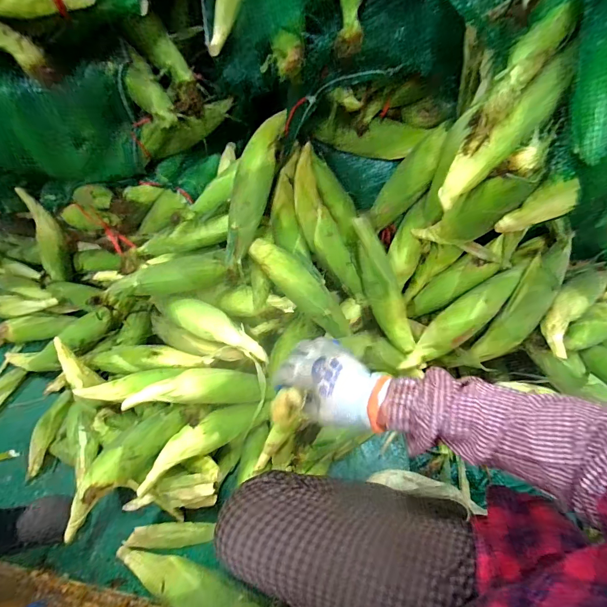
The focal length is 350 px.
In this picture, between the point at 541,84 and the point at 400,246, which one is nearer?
the point at 541,84

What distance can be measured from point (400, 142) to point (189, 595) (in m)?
0.96

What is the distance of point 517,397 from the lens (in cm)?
36.0

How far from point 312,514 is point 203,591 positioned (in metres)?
0.39

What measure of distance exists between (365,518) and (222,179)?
67.0cm

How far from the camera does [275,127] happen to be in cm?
74.1

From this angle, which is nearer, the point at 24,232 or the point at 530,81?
the point at 530,81

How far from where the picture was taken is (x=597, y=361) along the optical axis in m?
0.73

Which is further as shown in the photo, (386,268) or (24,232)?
(24,232)

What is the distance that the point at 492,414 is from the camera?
1.161 ft

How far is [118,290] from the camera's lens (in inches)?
29.37

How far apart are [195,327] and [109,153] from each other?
406 mm

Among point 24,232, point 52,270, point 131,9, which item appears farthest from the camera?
point 24,232

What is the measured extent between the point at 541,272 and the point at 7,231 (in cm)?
154.1

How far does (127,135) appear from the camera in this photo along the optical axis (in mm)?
740

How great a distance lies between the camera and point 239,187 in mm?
717

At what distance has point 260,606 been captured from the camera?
661mm

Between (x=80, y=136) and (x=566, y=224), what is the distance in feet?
3.20

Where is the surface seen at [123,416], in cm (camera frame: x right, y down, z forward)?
(-40.0, 25.4, 80.7)

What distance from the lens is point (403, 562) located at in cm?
40.8

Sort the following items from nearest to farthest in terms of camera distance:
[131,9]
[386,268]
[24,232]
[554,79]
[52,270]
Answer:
[554,79] → [131,9] → [386,268] → [52,270] → [24,232]

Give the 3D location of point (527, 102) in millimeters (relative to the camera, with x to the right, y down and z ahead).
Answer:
(287, -255, 445)

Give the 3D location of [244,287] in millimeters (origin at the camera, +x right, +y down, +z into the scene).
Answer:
(-120, -33, 750)
